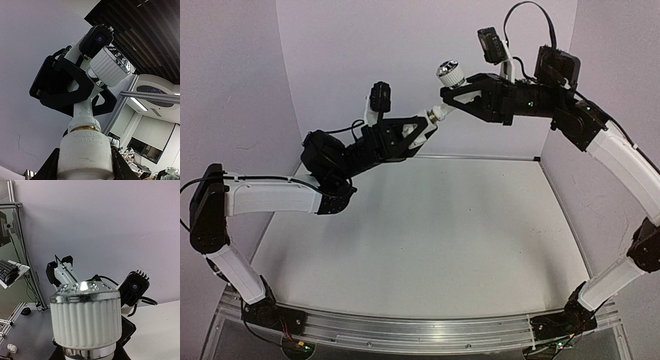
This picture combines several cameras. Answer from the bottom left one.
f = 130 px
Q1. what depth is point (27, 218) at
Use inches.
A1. Depth: 25.7 in.

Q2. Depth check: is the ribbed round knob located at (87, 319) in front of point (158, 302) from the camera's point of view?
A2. yep

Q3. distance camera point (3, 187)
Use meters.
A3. 0.834 m, roughly.

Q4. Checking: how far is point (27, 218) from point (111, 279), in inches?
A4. ~24.6 in

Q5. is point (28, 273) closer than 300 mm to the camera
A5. nope

